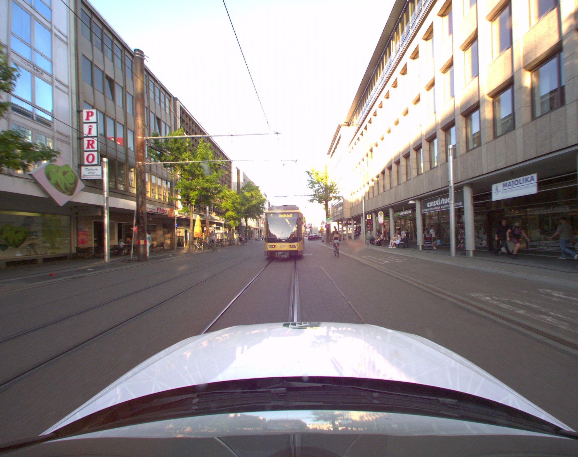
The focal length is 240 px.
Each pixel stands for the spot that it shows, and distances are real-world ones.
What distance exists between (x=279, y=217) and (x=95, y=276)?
340 inches

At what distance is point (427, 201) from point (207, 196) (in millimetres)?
18886

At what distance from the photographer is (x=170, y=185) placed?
27542mm

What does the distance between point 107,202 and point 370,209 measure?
79.4 feet

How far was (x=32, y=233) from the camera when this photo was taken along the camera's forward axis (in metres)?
14.1

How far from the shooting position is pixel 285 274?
914cm

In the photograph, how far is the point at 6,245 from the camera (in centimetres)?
1304

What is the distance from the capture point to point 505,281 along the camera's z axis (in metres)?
6.59

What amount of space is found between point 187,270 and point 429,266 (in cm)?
1093

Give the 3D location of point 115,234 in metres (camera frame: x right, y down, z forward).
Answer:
(-13.49, 0.50, 19.17)

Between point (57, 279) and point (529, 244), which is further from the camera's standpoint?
point (529, 244)

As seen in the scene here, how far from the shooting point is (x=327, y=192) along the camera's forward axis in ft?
113

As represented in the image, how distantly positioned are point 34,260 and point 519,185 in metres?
23.8

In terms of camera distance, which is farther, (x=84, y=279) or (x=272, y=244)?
(x=272, y=244)

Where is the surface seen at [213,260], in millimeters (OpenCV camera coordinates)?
(-4877, 2053, 15755)

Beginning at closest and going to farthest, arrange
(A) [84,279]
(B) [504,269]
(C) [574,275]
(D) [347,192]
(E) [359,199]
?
1. (C) [574,275]
2. (B) [504,269]
3. (A) [84,279]
4. (E) [359,199]
5. (D) [347,192]

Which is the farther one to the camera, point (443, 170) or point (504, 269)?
point (443, 170)

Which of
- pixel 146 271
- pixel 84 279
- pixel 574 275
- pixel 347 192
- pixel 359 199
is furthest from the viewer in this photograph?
pixel 347 192

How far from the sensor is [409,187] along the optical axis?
18.0 m

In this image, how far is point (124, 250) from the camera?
1856 centimetres

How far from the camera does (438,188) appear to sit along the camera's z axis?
14.3 metres

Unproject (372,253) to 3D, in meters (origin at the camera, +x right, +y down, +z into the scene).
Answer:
(6.33, 1.83, 17.60)

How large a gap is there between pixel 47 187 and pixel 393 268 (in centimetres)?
1595
